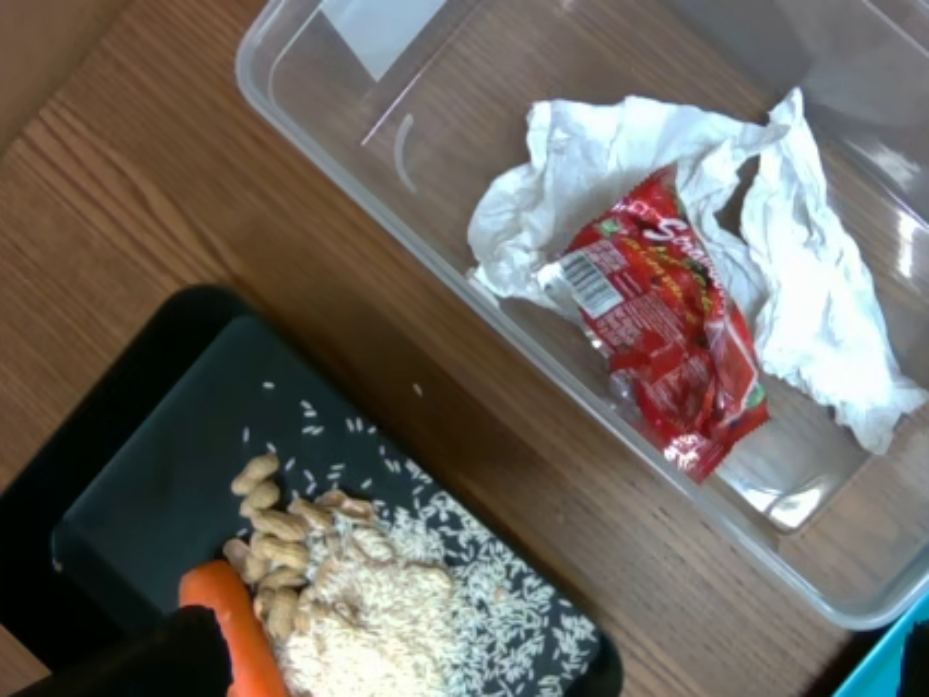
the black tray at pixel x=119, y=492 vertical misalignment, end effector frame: down by 0.130m
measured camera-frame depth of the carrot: 0.331m
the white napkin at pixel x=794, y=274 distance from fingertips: 0.259m
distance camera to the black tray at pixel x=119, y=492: 0.358m
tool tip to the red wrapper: 0.223m
